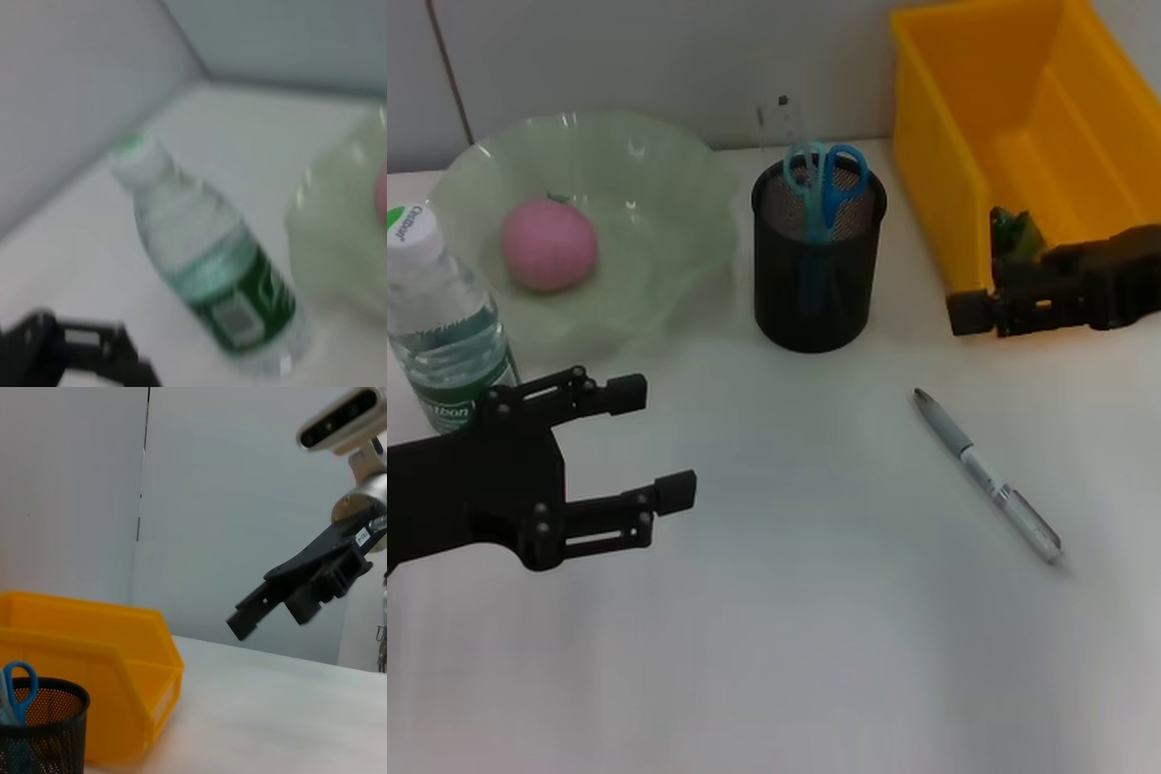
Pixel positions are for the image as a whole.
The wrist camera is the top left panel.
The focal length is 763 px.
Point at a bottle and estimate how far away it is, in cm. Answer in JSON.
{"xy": [214, 266], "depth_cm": 43.6}
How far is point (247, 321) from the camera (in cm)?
45.2
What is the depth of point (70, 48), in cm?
86.1
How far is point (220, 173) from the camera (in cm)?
72.4
